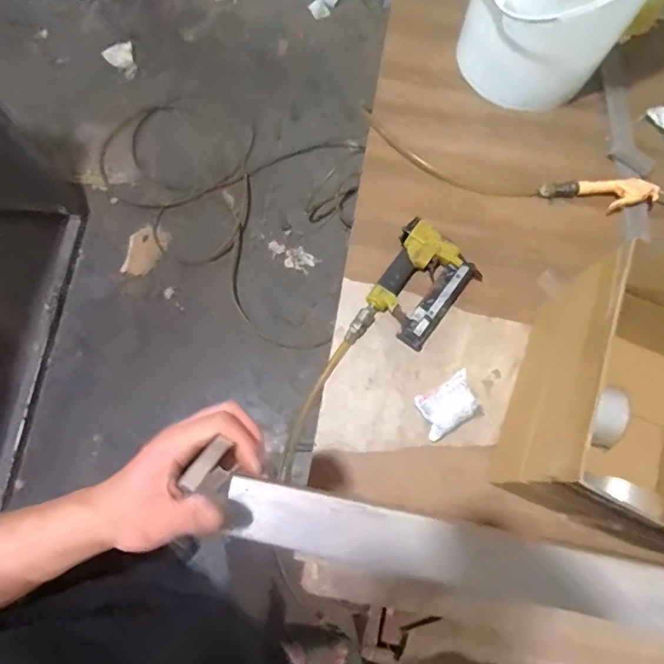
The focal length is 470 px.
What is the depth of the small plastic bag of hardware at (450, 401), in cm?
71.6
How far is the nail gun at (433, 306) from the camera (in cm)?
77.9
